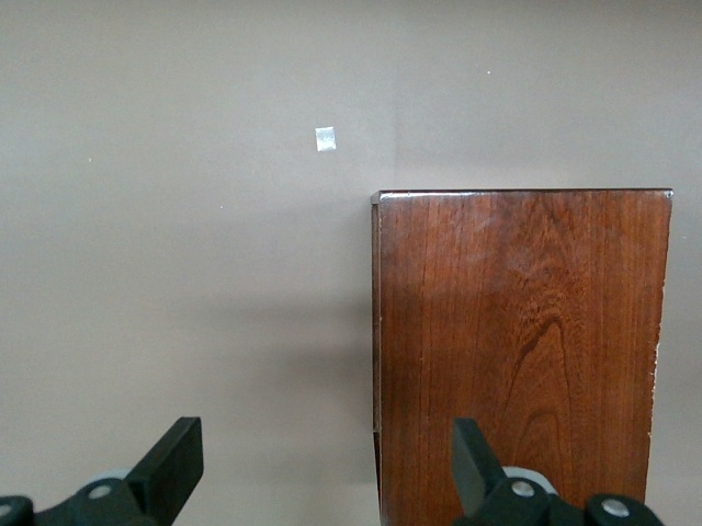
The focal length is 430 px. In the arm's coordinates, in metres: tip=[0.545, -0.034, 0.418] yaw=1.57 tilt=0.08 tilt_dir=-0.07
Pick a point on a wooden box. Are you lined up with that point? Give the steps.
Wooden box: at (521, 351)
Where the gripper would land: (348, 262)
Offset right in the image ~ 0.160 m
Offset up in the image ~ -0.053 m
Image right, in the arm's axes = (cos(yaw), sin(yaw)) = (cos(1.57), sin(1.57)) = (0.001, 1.000)
Image up, in the arm's axes = (-sin(yaw), cos(yaw)) = (-1.000, 0.001)
Move = offset right * image right + offset up * image up = 0.160 * (0.001, 1.000) + (-0.053) * (-1.000, 0.001) = (0.053, 0.160) m
Goal = tip + move = (0.545, -0.034) + (0.053, 0.160) = (0.598, 0.126) m
Distance to move = sqrt(0.053**2 + 0.160**2) = 0.169 m
Lined up (within 0.02 m)? 0.169 >= 0.02, so no
